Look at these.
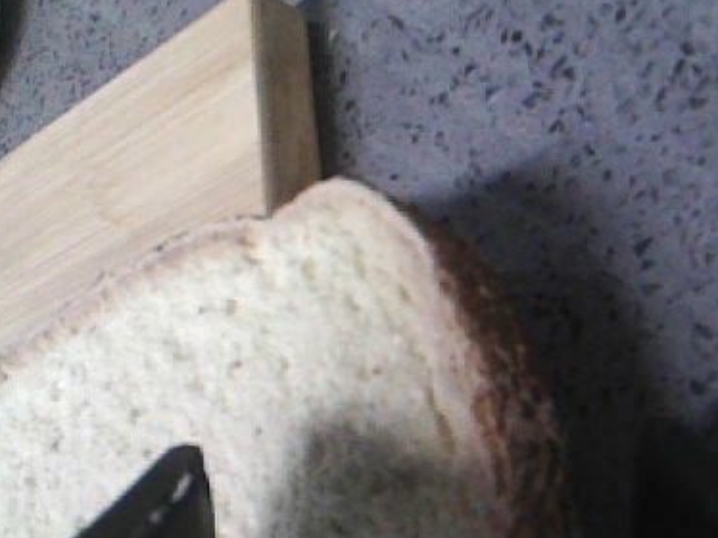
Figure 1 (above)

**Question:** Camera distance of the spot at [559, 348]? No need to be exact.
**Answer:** Approximately 15 cm.

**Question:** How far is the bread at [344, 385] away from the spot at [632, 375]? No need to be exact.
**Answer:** Looks like 4 cm.

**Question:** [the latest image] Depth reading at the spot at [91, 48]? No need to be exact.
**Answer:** Around 28 cm.

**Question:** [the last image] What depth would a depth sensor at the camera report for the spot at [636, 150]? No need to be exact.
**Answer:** About 15 cm.

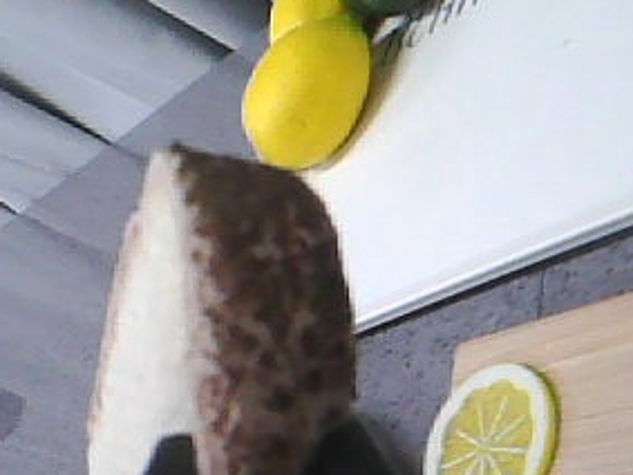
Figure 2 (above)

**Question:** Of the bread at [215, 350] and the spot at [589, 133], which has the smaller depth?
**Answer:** That's the bread at [215, 350].

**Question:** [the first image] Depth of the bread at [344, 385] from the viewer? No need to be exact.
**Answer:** Looks like 13 cm.

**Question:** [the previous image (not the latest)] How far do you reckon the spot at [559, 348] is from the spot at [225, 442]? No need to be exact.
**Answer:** approx 5 cm

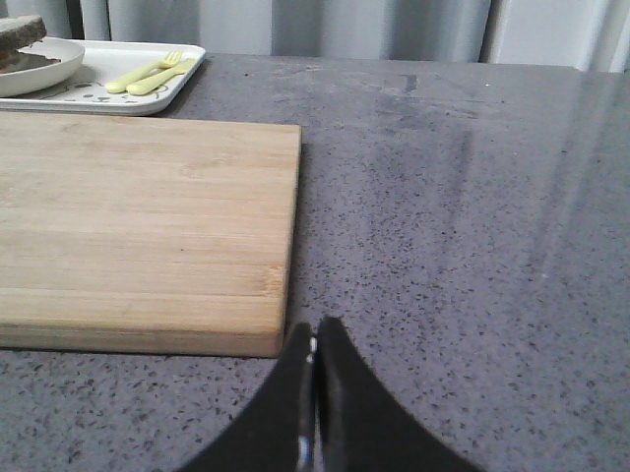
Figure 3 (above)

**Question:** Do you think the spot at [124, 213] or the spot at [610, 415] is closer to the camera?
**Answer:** That would be the spot at [610, 415].

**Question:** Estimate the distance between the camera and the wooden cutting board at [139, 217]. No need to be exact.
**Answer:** Close to 26 cm.

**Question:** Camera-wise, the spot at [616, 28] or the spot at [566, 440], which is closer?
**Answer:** The spot at [566, 440] is nearer the lens.

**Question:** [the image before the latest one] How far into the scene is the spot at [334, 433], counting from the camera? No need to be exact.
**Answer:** Around 11 cm.

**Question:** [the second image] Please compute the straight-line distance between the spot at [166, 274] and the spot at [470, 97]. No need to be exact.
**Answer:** About 43 cm.

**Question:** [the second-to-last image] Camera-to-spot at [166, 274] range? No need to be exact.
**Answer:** It's 12 cm away.

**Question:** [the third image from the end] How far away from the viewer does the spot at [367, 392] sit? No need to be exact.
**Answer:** 13 cm from the camera.

